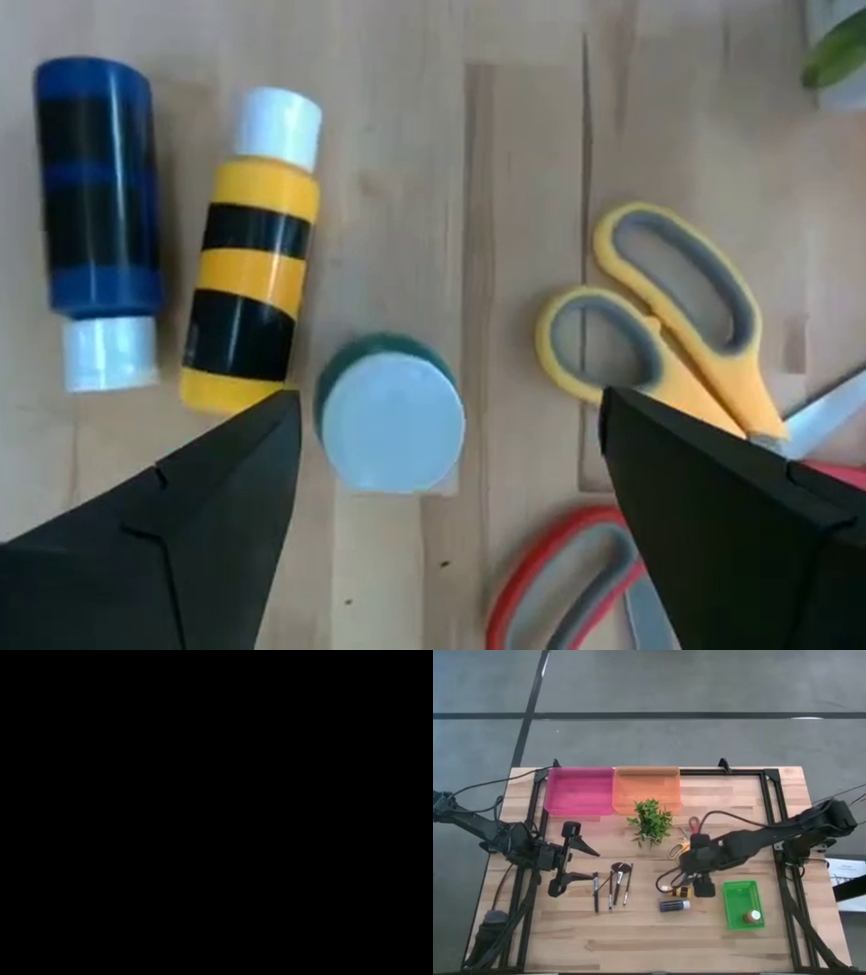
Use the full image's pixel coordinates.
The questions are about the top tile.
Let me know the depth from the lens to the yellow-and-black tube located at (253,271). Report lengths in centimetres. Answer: 17.1 centimetres, roughly.
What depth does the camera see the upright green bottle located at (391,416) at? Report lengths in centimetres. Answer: The camera is 10.9 centimetres from the upright green bottle located at (391,416).
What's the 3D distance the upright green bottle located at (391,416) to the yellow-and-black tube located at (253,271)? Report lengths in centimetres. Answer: Estimated: 8.4 centimetres.
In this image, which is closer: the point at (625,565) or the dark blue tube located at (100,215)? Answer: The dark blue tube located at (100,215), by the look of it.
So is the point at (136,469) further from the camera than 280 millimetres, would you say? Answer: no
